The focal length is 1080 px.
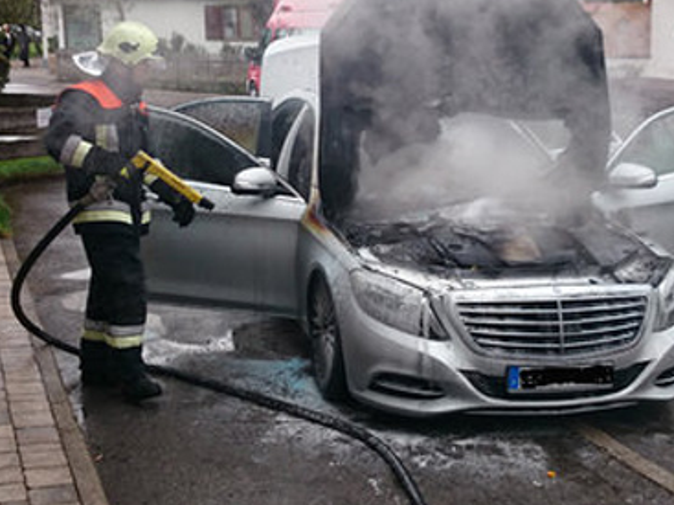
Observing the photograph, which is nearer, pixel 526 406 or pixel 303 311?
pixel 526 406

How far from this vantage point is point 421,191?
20.6 ft

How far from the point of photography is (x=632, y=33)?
27.1 metres

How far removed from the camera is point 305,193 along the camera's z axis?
21.9 feet

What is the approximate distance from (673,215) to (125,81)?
3580 mm

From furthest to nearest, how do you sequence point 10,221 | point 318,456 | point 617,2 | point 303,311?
1. point 617,2
2. point 10,221
3. point 303,311
4. point 318,456

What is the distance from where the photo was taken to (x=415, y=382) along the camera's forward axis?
16.9 feet

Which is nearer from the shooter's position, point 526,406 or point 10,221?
point 526,406

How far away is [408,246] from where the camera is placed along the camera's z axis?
18.1 ft

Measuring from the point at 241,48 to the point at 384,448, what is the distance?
34.0 metres

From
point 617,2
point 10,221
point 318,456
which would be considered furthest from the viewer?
point 617,2

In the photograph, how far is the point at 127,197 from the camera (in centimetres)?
576

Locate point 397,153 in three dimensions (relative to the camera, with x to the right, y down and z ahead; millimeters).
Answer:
(362, -593, 6468)

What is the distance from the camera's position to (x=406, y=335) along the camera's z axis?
5122mm

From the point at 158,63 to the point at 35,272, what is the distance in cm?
331

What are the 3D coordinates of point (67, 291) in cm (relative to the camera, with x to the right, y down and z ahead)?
(-203, 29, 814)

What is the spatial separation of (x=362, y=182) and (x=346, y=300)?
1149mm

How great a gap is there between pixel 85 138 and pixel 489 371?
7.96ft

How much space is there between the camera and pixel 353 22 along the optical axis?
6.15 m

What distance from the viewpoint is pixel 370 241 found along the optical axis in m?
5.60

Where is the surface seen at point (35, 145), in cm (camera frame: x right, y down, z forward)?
(-413, -146, 1474)

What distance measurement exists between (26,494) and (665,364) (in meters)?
3.01

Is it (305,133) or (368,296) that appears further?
(305,133)
